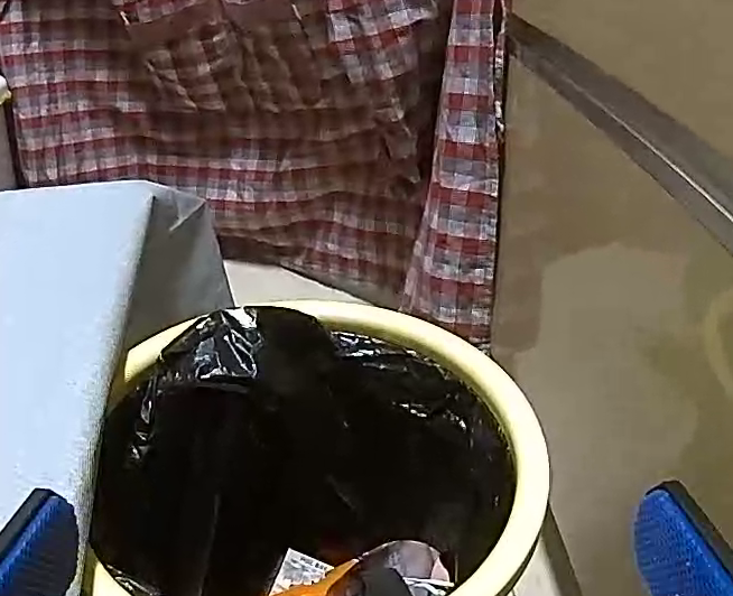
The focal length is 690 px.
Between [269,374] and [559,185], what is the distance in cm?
26.0

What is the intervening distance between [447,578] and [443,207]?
1.205ft

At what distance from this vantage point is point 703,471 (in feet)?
1.064

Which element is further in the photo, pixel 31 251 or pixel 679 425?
pixel 31 251

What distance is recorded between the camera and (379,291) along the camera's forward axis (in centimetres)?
95.2

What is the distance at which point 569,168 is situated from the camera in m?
0.481

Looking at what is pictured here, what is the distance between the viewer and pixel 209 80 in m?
0.896

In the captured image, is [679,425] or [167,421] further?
[167,421]

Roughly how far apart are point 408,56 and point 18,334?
45.7 cm

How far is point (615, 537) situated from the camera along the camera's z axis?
420 mm

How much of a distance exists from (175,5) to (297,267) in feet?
1.405

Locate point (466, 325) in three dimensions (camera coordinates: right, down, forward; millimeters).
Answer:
(105, 28, 714)

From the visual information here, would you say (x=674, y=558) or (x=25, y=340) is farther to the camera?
(x=25, y=340)

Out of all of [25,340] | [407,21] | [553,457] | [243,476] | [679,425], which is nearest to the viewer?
[679,425]

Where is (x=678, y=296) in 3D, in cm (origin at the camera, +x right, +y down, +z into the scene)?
(16.9, -0.1, 34.6)

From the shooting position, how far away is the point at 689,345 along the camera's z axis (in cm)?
33.7

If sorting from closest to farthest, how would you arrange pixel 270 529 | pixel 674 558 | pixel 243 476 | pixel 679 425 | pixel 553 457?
pixel 674 558 → pixel 679 425 → pixel 243 476 → pixel 270 529 → pixel 553 457

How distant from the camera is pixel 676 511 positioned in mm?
98

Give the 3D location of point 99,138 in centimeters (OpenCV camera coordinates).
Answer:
(-40.3, -24.3, 96.9)

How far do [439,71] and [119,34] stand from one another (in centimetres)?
49.6

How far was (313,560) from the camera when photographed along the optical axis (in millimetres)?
502

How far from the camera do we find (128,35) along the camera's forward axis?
90.0 centimetres

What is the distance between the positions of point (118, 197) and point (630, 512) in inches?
18.75
